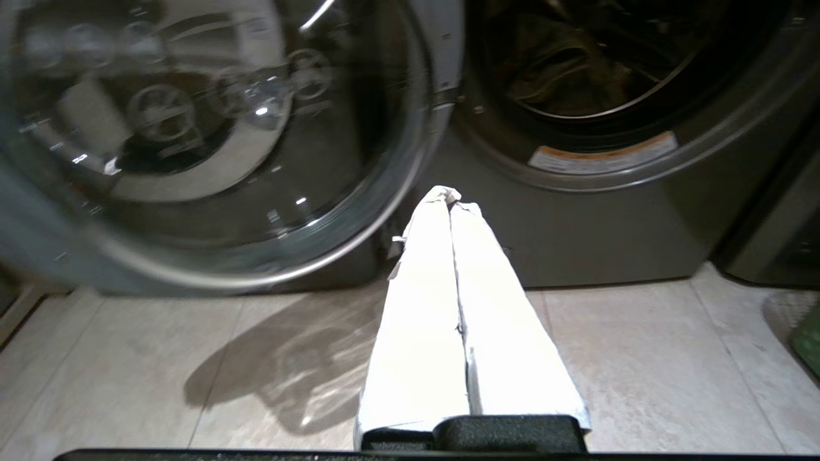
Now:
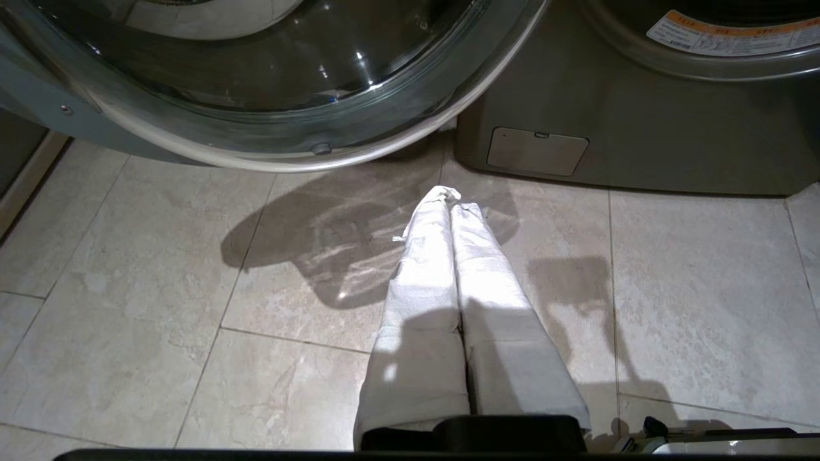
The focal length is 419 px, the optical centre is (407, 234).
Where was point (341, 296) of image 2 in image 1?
[304, 421]
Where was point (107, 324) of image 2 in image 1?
out of view
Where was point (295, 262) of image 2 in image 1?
[258, 393]
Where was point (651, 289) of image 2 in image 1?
[595, 374]
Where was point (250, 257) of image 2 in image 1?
[214, 394]
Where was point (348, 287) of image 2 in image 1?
[311, 412]
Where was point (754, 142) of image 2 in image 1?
[641, 235]
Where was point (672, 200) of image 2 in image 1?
[598, 292]
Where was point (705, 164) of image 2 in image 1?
[611, 257]
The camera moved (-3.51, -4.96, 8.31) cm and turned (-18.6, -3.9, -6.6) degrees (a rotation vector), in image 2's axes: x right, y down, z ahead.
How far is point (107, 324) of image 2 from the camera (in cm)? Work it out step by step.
Same point in image 1: out of view, so can't triangulate
Estimated depth ≈ 72.6 cm
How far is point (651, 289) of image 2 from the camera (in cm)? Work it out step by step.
Same point in image 1: (595, 374)
Lens distortion: small
With the camera's turn undone = (595, 374) rotated by (18.6, 3.9, 6.6) degrees = (608, 257)
Disparity in x = 608 - 651 = -43 px
Pixels from centre = 608 - 407 = 201 px
Depth = (focal length * move right - pixels from centre * move ahead) / disparity = (419 * (-3.51) - 201 * 8.31) / (-43) = (-1470.69 - 1670.31) / (-43) = -3141 / (-43) = 73.0 cm
